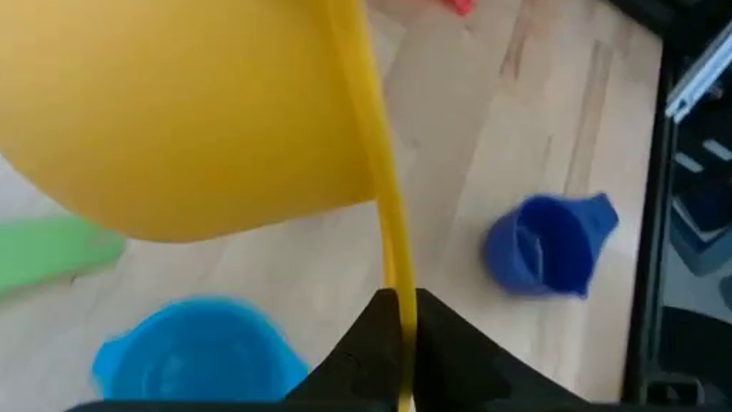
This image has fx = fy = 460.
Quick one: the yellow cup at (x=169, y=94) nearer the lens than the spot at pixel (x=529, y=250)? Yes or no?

yes

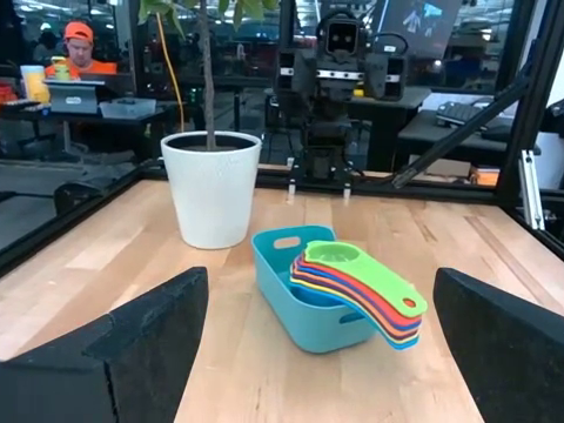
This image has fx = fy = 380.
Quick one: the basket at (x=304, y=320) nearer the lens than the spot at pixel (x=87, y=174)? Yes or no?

yes

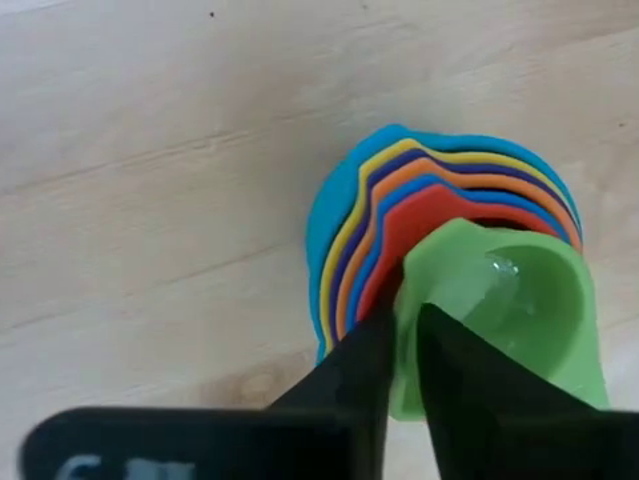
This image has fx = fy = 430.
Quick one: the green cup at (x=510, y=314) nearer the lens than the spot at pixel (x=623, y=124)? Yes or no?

yes

